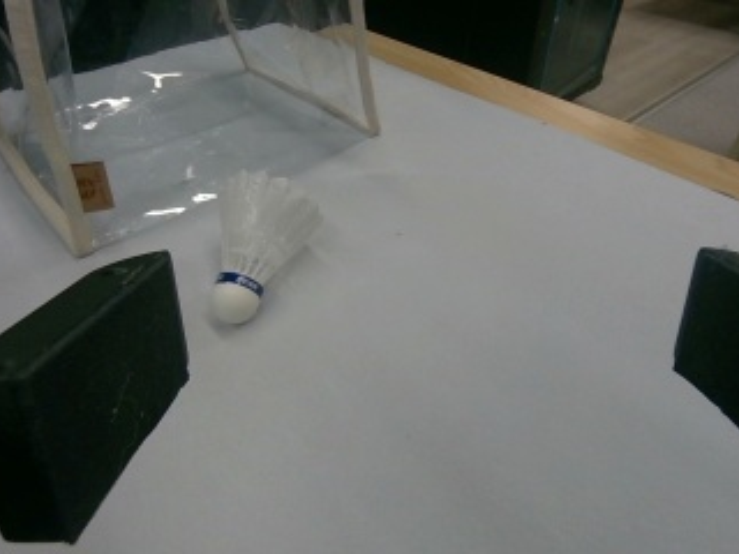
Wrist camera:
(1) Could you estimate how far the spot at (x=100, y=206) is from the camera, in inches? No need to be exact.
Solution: 13 inches
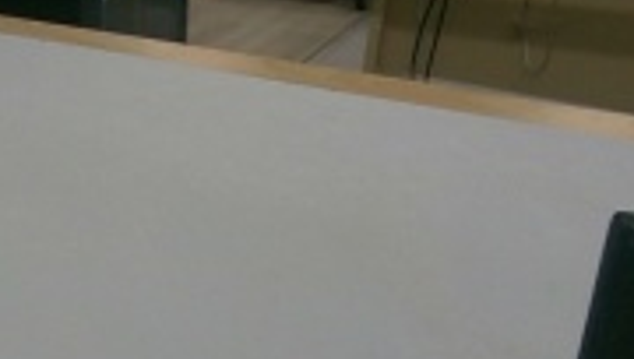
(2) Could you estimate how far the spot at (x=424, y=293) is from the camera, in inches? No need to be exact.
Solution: 11 inches
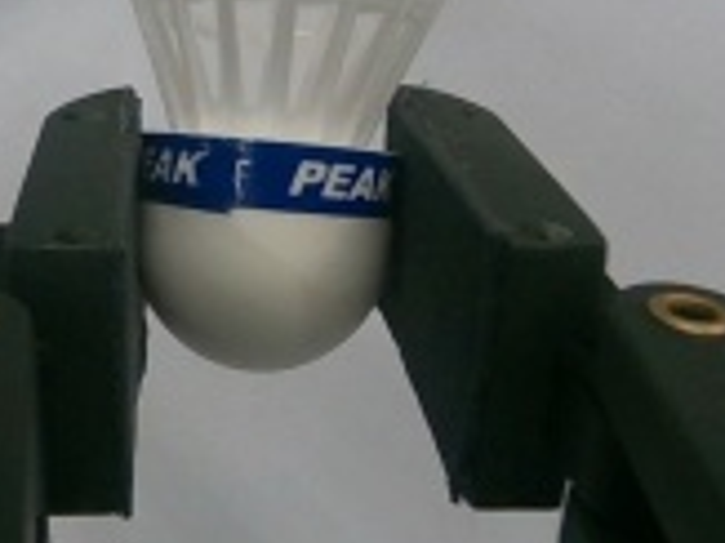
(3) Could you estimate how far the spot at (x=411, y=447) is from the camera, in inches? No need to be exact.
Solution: 8 inches
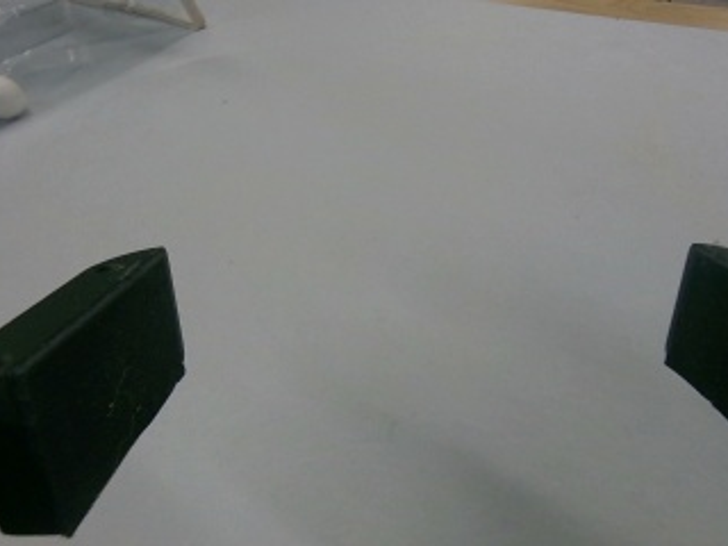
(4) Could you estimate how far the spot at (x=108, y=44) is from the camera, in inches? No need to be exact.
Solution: 16 inches
